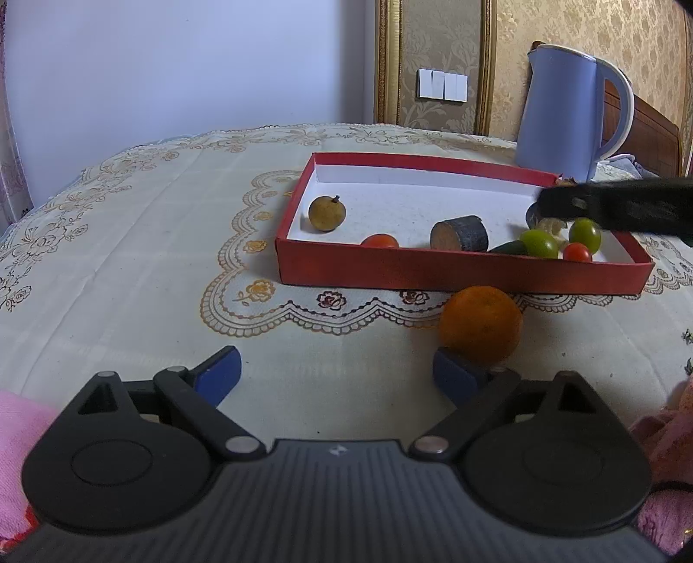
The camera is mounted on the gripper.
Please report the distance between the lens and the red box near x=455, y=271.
approximately 18.6 centimeters
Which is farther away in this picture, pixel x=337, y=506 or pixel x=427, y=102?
pixel x=427, y=102
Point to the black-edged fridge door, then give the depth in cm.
not visible
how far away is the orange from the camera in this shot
approximately 13.8 centimeters
